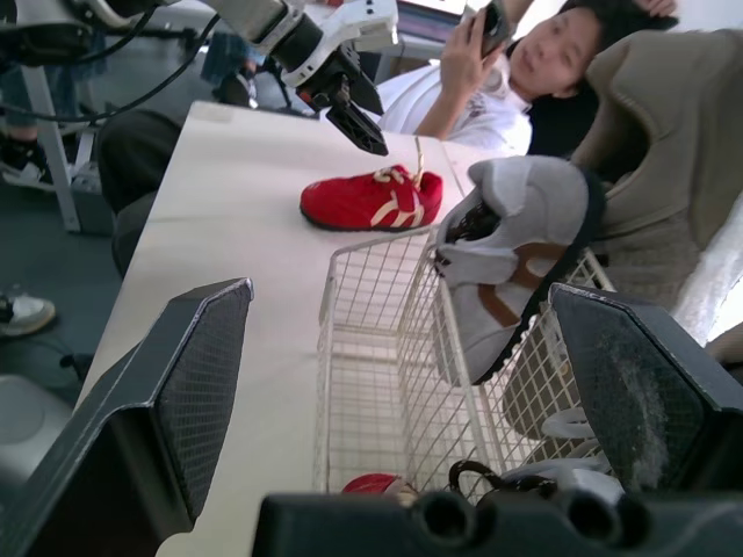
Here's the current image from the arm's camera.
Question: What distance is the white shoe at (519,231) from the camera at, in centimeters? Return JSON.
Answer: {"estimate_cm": 24.2}

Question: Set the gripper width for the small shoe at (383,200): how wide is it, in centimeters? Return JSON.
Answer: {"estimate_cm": 6.5}

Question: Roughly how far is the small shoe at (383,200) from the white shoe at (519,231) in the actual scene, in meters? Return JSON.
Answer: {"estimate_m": 0.286}

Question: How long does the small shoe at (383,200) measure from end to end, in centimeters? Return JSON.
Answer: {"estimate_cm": 16.6}

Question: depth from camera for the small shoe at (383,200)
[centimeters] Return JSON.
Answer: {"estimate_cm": 51.2}

